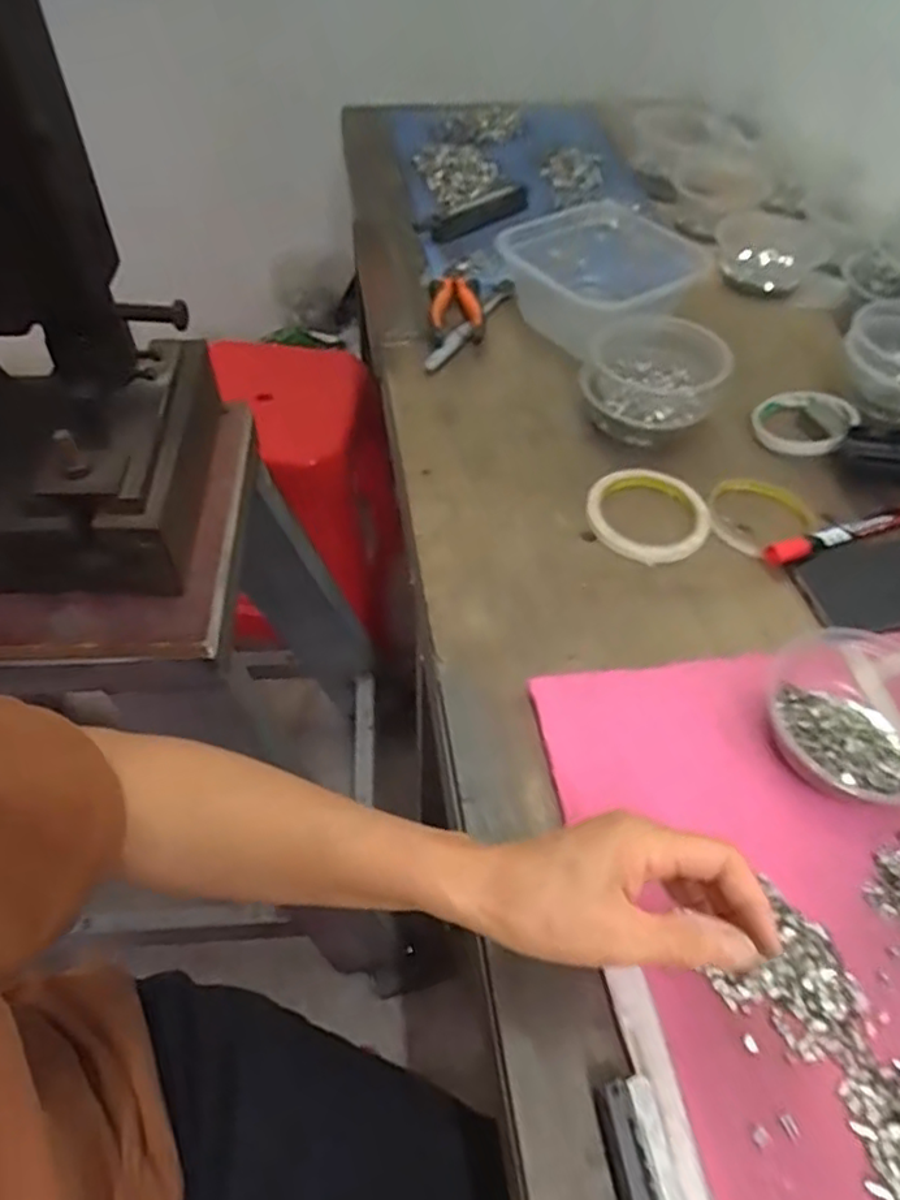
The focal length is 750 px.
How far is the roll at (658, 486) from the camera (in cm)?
60.3
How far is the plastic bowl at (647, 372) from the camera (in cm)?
65.7
